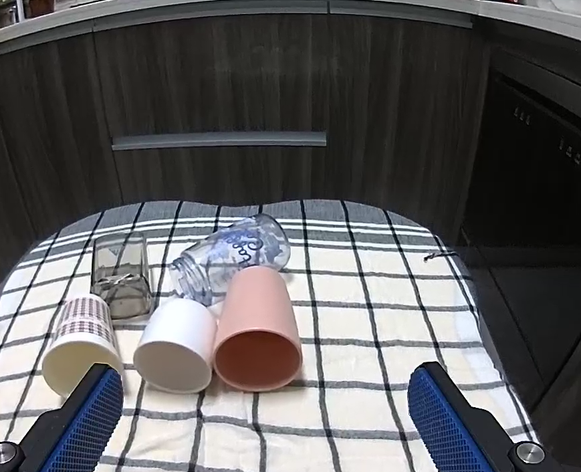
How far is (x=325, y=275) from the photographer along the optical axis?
48.0cm

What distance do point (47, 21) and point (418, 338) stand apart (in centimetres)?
110.3

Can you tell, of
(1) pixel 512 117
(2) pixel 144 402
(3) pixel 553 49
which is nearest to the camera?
(2) pixel 144 402

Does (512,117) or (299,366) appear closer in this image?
(299,366)

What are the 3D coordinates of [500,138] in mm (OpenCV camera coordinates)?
(493, -232, 863)

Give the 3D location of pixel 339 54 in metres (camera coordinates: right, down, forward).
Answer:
(0.122, -0.439, 0.929)

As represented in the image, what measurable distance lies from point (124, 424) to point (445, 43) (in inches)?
39.98

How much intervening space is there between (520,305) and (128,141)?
106.1cm

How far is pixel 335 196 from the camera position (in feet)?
3.743

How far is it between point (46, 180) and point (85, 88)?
0.347m

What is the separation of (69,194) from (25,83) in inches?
14.91

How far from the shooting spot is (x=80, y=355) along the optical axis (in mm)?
299

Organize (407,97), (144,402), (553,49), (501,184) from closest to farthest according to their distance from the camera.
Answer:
(144,402), (553,49), (501,184), (407,97)

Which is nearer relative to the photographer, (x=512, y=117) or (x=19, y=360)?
(x=19, y=360)

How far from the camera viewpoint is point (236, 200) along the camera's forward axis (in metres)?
1.157

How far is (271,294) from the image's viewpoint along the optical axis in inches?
14.25

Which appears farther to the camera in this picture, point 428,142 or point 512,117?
point 428,142

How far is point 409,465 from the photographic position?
27.8 cm

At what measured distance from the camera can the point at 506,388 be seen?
0.335 meters

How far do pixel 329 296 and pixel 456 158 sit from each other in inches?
31.05

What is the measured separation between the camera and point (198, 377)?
324 millimetres

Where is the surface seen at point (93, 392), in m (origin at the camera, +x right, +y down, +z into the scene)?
(-0.050, 0.040, 0.091)

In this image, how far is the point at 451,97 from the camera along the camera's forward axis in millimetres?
969
